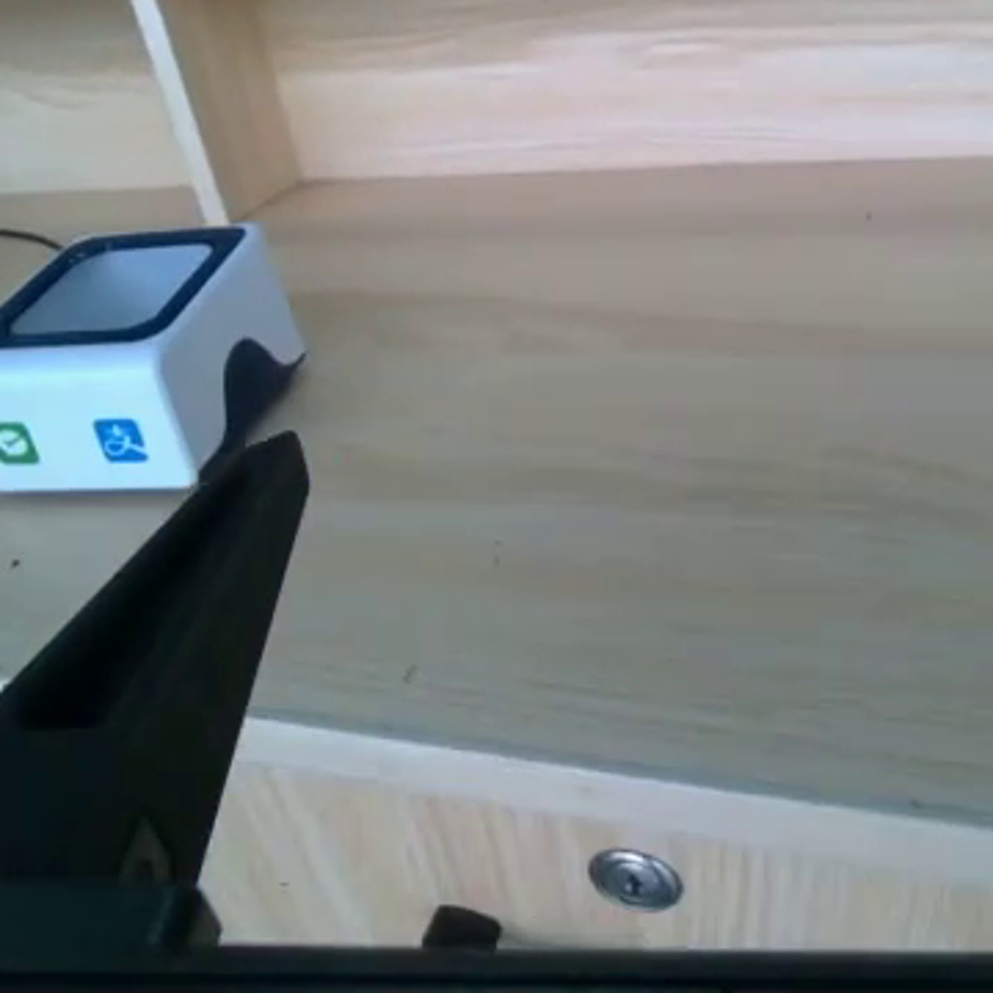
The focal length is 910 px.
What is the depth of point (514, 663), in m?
0.250
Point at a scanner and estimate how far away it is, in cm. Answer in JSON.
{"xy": [117, 359], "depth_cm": 31.2}
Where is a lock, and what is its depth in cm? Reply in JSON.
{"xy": [633, 881], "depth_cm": 23.6}
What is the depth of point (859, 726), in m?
0.221
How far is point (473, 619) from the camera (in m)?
0.268
